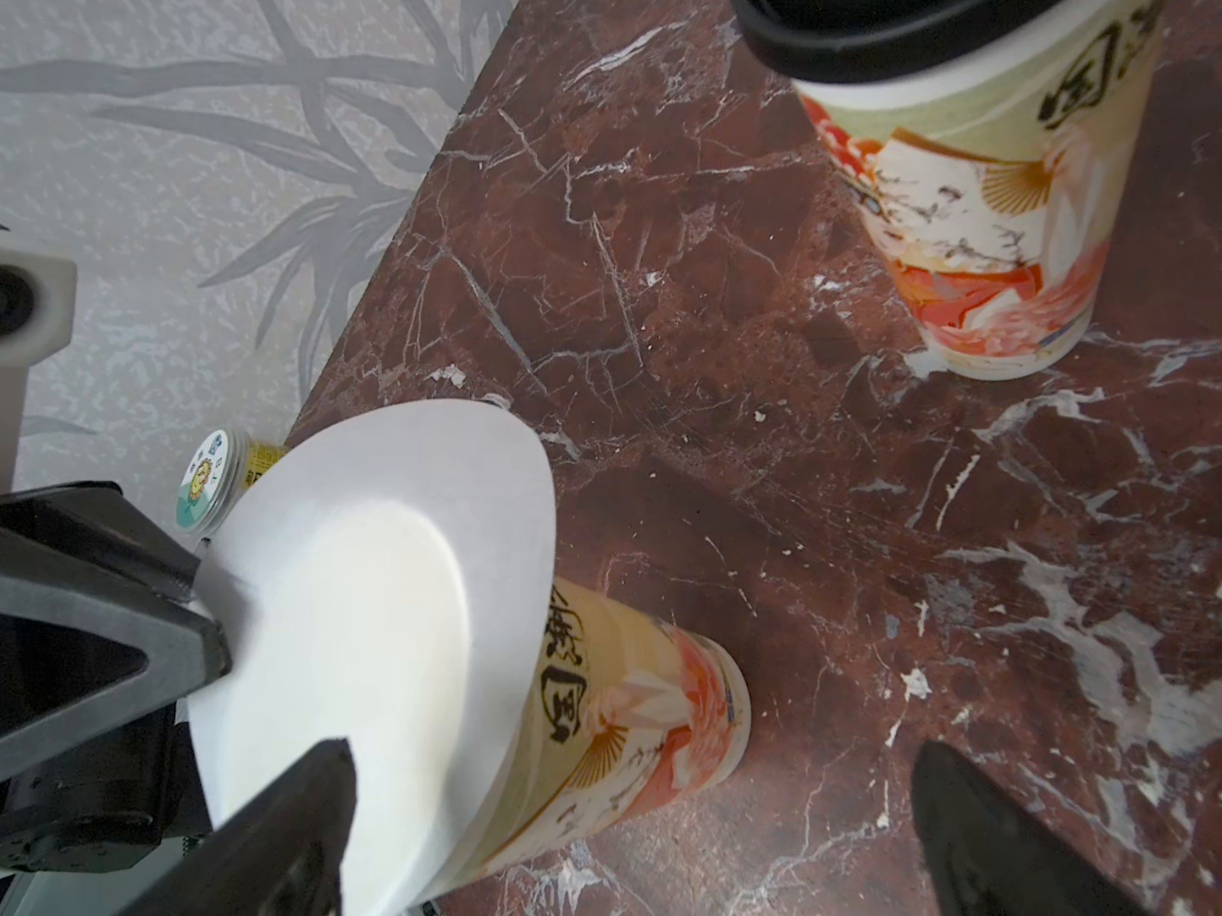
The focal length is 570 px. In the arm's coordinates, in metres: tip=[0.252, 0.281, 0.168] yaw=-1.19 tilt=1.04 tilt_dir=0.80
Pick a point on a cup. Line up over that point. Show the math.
Cup: at (964, 49)
Where the gripper would land: (875, 751)
Gap right in the picture ≈ 0.073 m
Gap up in the picture ≈ 0.107 m
Picture right, in the arm's axes = (cos(yaw), sin(yaw)) = (cos(-1.19), sin(-1.19)) = (0.372, -0.928)
Picture up, in the arm's axes = (-sin(yaw), cos(yaw)) = (0.928, 0.372)
Move = gap right × picture right + gap up × picture up = 0.073 × (0.372, -0.928) + 0.107 × (0.928, 0.372) = (0.126, -0.028) m
Target = tip + move = (0.252, 0.281) + (0.126, -0.028) = (0.378, 0.253) m
Length of the move = √(0.126² + (-0.028)²) = 0.129 m
Already lined up (within 0.02 m)? 0.129 ≥ 0.02, so no
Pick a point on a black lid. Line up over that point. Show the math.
Black lid: at (858, 3)
Where the gripper would land: (875, 751)
Gap right in the picture ≈ 0.060 m (as if seen from straight overhead; perspective puts the point's pixel left of the landing spot)
Gap up in the picture ≈ 0.119 m
Picture right, in the arm's axes = (cos(yaw), sin(yaw)) = (cos(-1.19), sin(-1.19)) = (0.372, -0.928)
Picture up, in the arm's axes = (-sin(yaw), cos(yaw)) = (0.928, 0.372)
Move = gap right × picture right + gap up × picture up = 0.060 × (0.372, -0.928) + 0.119 × (0.928, 0.372) = (0.133, -0.011) m
Target = tip + move = (0.252, 0.281) + (0.133, -0.011) = (0.385, 0.270) m
Length of the move = √(0.133² + (-0.011)²) = 0.133 m
Already lined up (within 0.02 m)? 0.133 ≥ 0.02, so no
